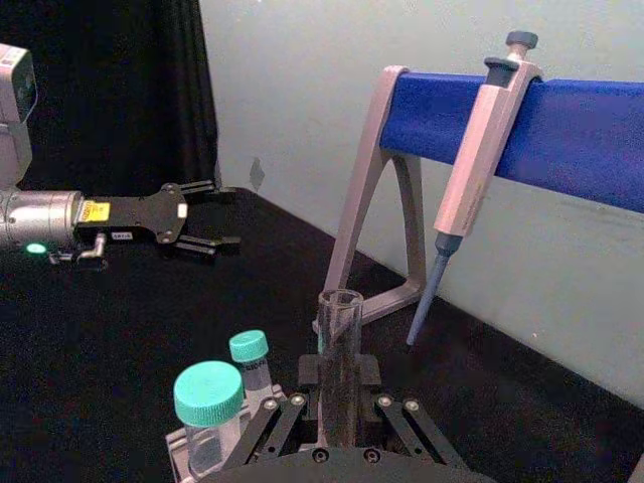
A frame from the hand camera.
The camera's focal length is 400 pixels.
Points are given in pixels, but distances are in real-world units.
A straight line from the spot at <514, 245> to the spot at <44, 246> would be 46.1 cm long.
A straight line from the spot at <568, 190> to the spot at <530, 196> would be 15.9 cm long.
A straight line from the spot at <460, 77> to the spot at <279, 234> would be 42.9 cm long.
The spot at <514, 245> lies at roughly 41.6 cm from the camera.
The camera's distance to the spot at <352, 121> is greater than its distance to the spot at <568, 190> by 33.2 cm.
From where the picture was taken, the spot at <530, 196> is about 39.1 cm away.
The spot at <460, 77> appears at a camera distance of 30.6 cm.
